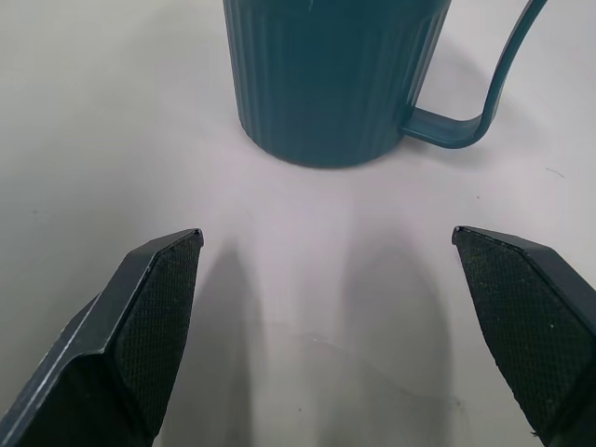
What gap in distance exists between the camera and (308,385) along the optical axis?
9.9 cm

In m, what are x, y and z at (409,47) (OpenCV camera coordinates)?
(0.034, -0.051, 0.106)

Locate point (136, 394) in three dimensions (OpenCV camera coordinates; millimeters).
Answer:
(-27, 29, 62)

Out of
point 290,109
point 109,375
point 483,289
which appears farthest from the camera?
point 290,109

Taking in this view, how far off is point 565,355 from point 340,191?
3.56 inches

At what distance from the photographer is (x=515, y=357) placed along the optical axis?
73mm

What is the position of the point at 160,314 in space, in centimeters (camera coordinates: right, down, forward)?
(-2.6, 1.8, 7.2)

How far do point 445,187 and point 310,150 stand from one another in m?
0.054

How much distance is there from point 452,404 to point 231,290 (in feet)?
0.226

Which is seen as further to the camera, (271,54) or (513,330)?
(271,54)

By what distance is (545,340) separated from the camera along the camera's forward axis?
0.215 feet

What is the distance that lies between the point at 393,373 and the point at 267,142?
9.0 cm

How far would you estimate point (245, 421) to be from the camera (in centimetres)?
9.3

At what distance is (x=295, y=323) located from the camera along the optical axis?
10.8cm

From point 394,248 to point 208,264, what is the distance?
0.062 meters

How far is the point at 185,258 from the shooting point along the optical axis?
87mm

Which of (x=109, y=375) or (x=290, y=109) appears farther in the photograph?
(x=290, y=109)

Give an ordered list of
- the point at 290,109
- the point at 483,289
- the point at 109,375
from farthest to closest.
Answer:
the point at 290,109
the point at 483,289
the point at 109,375

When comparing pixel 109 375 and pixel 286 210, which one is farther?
pixel 286 210

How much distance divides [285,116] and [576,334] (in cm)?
9.8

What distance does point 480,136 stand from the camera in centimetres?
12.0

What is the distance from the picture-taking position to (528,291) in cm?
7.0

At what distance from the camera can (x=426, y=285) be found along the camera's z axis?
115 mm
